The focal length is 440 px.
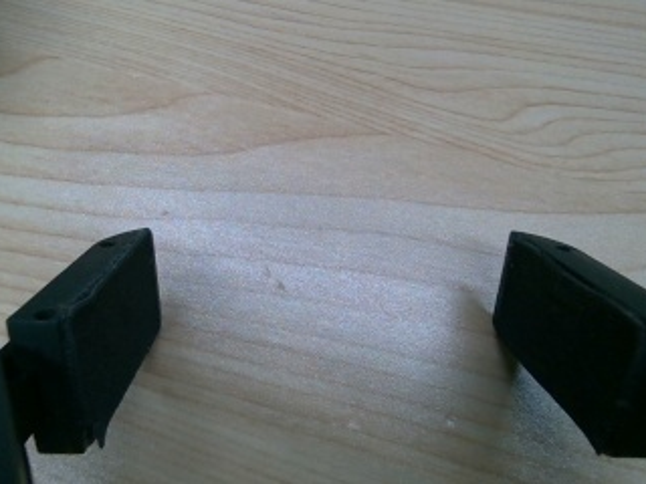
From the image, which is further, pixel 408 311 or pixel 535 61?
pixel 535 61

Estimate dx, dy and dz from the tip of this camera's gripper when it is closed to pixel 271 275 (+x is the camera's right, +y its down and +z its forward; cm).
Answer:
(-1.3, 0.2, -0.7)

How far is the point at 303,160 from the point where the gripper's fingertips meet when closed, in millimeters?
31

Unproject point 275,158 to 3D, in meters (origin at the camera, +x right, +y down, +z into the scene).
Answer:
(-0.013, -0.023, 0.122)

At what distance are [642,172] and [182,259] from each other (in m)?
0.127

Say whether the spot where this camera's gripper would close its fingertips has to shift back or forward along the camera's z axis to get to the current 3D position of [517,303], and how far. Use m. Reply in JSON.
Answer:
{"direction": "back", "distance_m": 0.027}

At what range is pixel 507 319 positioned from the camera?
0.093m

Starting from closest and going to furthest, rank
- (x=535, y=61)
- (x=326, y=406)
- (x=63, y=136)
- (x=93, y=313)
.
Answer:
(x=93, y=313)
(x=326, y=406)
(x=63, y=136)
(x=535, y=61)

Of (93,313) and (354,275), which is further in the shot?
(354,275)

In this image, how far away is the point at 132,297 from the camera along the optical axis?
0.075m

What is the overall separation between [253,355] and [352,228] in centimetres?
4.0

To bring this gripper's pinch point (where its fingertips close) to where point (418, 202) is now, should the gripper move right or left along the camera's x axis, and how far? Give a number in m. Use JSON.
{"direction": "right", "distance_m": 0.024}

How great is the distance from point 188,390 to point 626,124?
14.3cm

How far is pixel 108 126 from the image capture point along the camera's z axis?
12.3 cm

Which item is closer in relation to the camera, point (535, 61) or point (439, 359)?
point (439, 359)

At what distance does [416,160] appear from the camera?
0.125 metres

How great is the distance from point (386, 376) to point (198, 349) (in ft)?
0.137

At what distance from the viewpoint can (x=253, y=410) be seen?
0.091m

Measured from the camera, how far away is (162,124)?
125 mm

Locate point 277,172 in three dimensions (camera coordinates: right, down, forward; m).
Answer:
(-0.013, -0.019, 0.120)

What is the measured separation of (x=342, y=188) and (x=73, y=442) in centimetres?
8.3

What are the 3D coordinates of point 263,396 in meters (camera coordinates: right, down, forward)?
(-0.013, 0.033, 0.093)

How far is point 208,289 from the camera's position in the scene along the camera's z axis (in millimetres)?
103

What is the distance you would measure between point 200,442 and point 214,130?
0.083 meters

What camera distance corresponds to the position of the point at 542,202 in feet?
0.396

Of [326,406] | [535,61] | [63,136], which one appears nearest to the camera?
[326,406]

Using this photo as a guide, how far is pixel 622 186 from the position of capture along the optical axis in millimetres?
125
